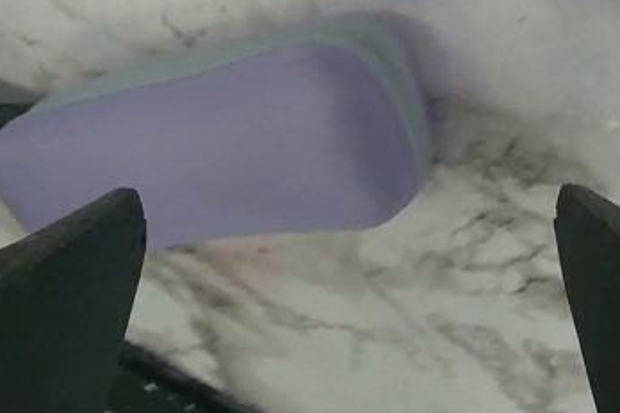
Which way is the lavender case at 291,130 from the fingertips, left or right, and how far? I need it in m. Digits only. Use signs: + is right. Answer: -0.019
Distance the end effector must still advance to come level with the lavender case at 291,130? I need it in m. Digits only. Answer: 0.049
